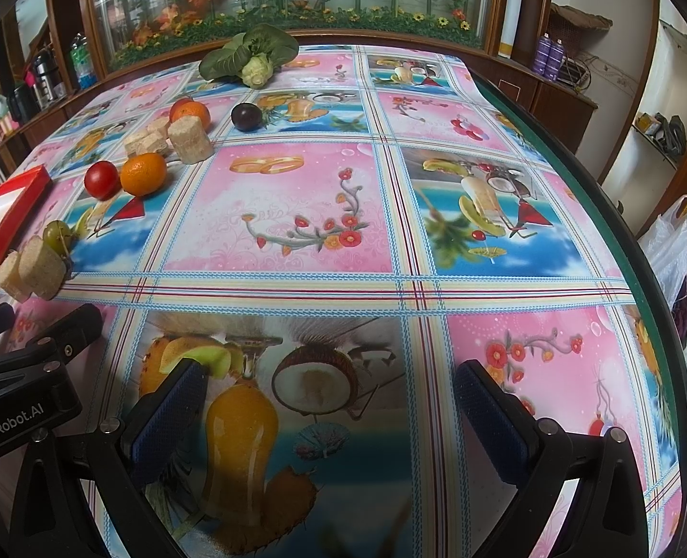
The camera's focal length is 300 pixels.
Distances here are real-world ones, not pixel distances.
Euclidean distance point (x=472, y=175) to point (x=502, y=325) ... 12.6cm
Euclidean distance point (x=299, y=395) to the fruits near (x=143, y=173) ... 16.8cm
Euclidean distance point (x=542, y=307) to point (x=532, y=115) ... 31.8cm
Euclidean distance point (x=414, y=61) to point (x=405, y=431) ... 49.1cm
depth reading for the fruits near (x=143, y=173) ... 15.2cm
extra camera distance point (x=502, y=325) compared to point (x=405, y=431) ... 2.8cm
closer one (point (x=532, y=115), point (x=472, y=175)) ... point (x=472, y=175)
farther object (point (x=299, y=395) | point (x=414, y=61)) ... point (x=414, y=61)
